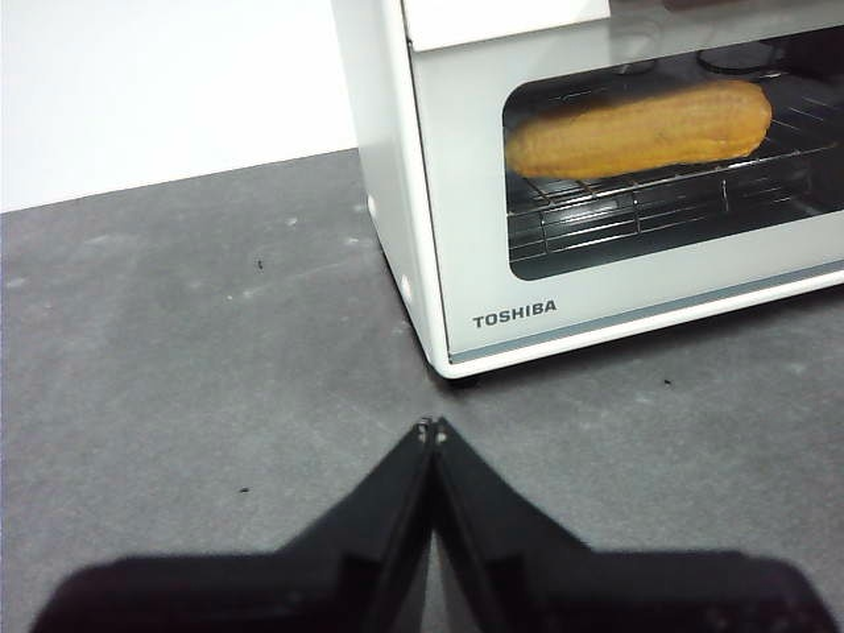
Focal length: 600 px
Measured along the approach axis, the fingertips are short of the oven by 16.2cm.
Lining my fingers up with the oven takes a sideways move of 4.0cm right.
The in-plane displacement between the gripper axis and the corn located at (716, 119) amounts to 12.9cm right and 5.9cm up.
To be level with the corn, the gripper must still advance 18.4cm.
